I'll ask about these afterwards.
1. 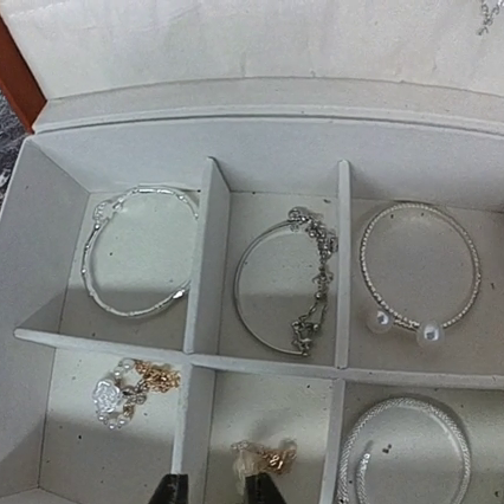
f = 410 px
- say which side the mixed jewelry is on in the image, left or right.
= left
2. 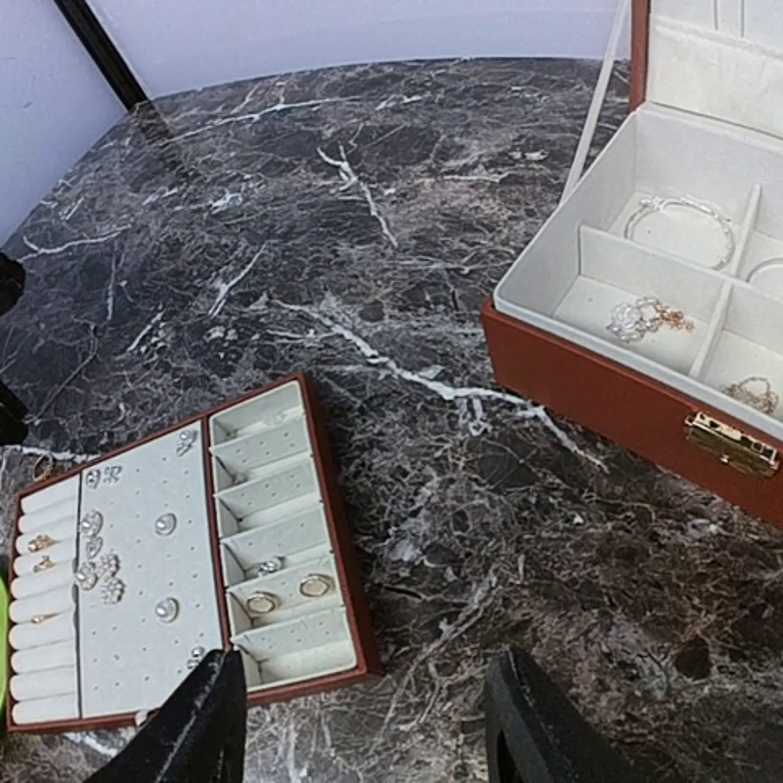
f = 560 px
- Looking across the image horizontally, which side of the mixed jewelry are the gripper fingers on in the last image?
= left
